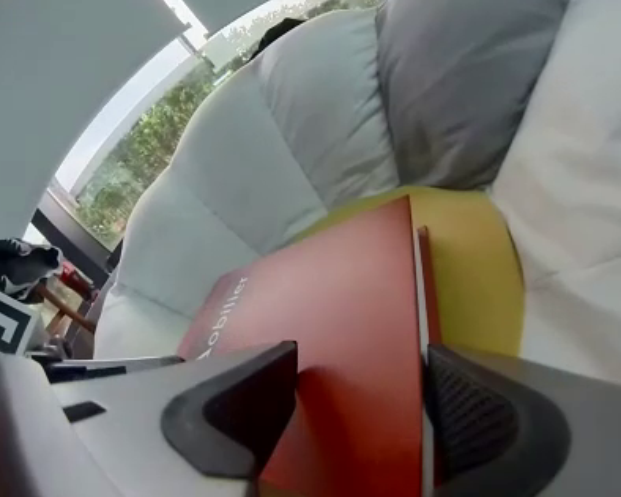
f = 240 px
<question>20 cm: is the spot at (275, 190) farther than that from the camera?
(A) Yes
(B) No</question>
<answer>A</answer>
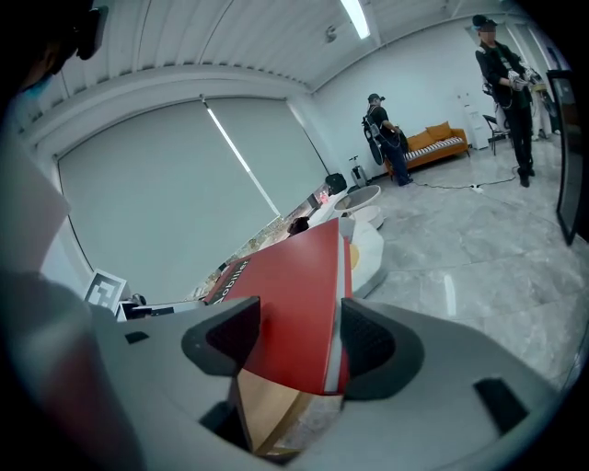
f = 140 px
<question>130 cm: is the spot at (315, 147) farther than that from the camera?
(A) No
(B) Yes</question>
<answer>B</answer>
